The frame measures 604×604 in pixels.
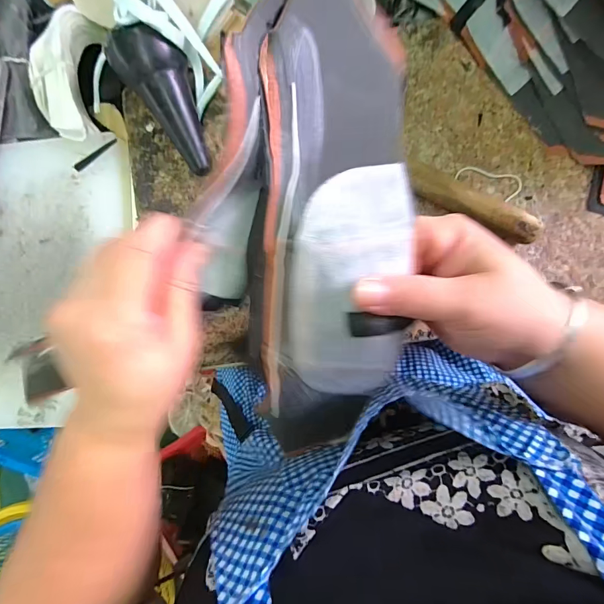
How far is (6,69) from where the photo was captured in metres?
0.376

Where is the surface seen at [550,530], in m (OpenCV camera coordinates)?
(0.111, 0.102, 0.175)

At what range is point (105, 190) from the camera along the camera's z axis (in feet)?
1.236

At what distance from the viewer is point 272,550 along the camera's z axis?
0.205 m

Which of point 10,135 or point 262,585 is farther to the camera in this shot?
point 10,135

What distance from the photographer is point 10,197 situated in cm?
37.8

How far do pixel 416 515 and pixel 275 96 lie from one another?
22.3 centimetres

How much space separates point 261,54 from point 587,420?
11.69 inches

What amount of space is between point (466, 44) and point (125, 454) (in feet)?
1.431

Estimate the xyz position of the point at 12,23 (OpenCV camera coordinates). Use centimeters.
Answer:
(-31.8, -30.6, 38.9)

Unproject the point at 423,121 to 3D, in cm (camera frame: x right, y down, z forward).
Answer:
(11.6, -17.3, 35.2)

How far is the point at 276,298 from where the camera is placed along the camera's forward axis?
0.199 m

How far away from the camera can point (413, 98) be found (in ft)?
1.158

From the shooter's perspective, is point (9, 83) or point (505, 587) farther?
point (9, 83)

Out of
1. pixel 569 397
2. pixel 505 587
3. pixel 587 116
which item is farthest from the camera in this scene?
pixel 587 116

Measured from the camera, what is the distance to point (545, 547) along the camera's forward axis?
6.72 inches

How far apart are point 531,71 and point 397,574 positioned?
0.401 meters

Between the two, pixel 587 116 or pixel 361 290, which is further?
pixel 587 116

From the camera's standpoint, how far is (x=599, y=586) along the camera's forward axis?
0.154 meters

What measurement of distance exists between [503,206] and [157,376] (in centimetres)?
30.9

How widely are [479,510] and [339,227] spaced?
0.158 m

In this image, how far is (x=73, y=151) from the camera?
0.369 metres

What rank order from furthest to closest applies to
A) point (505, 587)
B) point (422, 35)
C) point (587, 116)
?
1. point (422, 35)
2. point (587, 116)
3. point (505, 587)
